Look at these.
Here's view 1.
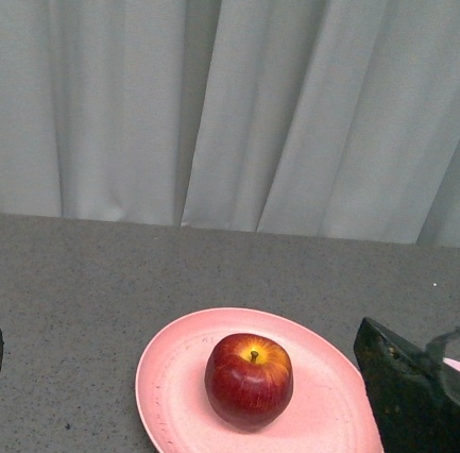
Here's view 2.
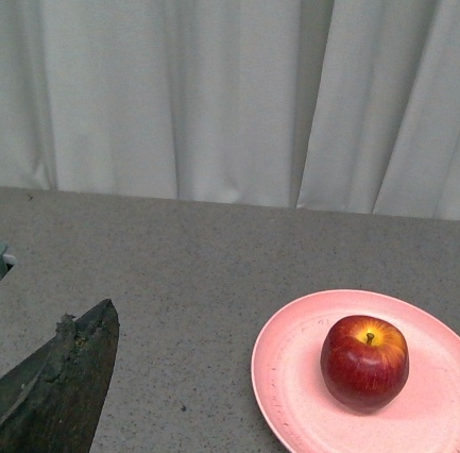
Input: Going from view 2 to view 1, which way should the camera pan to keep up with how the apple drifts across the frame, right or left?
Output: left
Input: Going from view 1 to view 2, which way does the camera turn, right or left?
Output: left
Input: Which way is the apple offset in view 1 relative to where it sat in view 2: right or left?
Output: left
